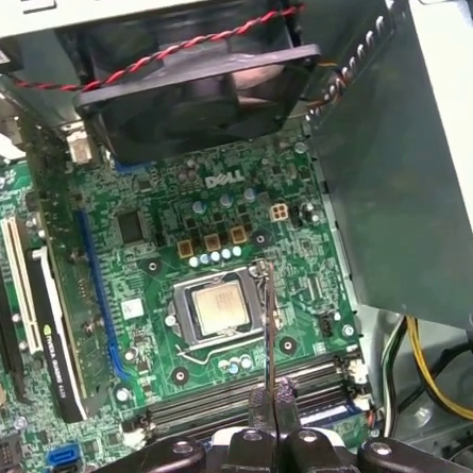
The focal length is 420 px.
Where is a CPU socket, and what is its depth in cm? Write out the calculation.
Pixel: (219, 305)
Edge pixels: (209, 274), (226, 341)
Apparent span = sqrt((226 - 209)^2 + (341 - 274)^2) = 69 px
Actual span: about 4.6 cm
Distance = focal length * actual span / apparent span = 420 * 4.6 / 69 = 28.0 cm
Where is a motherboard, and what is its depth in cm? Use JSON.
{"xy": [113, 276], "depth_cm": 27.9}
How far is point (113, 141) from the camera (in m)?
0.191
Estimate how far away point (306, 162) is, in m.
0.298
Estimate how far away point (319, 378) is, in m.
0.284
